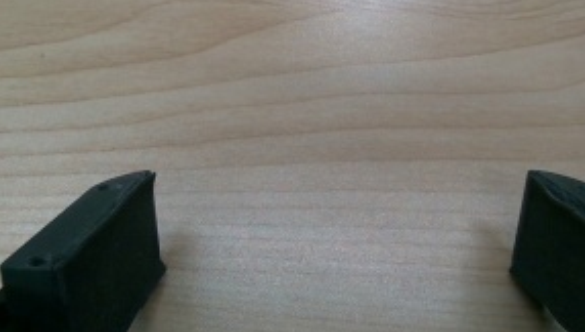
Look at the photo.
Question: For this image, determine the depth of point (x=406, y=15). Roughly is fine. Answer in a sentence.
Answer: It's 6 inches away.

Question: Please tell me whether point (x=432, y=201) or point (x=254, y=29) is farther from the camera. Tell me briefly.
Answer: Probably point (x=254, y=29).

Question: How far from the camera would you say point (x=13, y=197) is? Roughly is fine. Answer in a sentence.
Answer: It's 4 inches away.

Question: Is point (x=528, y=222) farther from the camera than point (x=33, y=78)?
Answer: no

Question: Point (x=158, y=212) is how far from the camera? Roughly is fine. Tell me briefly.
Answer: About 4 inches from the camera.

